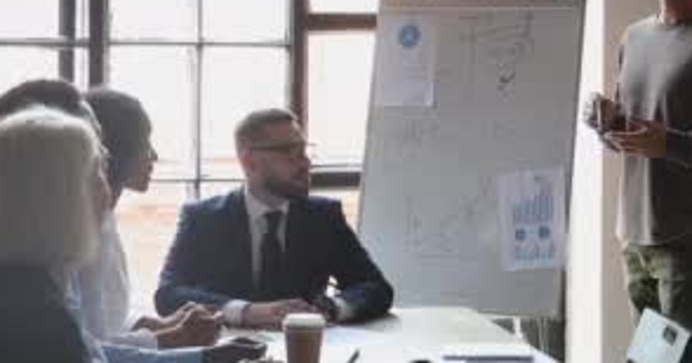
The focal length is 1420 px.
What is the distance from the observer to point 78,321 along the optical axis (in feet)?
6.26

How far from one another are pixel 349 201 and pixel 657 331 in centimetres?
235

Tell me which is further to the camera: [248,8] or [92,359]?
[248,8]

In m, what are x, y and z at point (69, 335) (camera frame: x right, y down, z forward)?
(-0.35, 0.20, 1.85)

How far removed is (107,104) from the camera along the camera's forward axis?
3143mm

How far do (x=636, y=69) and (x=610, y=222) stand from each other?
72 centimetres

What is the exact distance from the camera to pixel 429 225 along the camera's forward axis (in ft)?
13.5

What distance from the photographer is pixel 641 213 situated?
3619 millimetres

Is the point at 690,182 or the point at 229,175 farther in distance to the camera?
the point at 229,175

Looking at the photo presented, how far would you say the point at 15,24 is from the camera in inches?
174

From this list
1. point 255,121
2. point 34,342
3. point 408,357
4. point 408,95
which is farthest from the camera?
point 408,95

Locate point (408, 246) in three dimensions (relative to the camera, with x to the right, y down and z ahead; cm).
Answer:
(18, 19, 414)

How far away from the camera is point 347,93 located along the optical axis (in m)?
4.56

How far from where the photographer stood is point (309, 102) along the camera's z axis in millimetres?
4550

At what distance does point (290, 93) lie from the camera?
14.9 feet

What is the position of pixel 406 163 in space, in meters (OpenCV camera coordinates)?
(0.18, -0.05, 4.15)

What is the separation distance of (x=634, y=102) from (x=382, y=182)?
2.76ft

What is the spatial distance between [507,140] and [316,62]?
77 cm

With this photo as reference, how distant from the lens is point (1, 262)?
188cm

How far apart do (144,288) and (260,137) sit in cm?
118

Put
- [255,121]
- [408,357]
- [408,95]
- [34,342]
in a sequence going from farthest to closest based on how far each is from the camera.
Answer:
[408,95] > [255,121] > [408,357] > [34,342]

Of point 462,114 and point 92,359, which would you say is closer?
point 92,359

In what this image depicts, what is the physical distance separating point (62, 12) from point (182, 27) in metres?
0.37
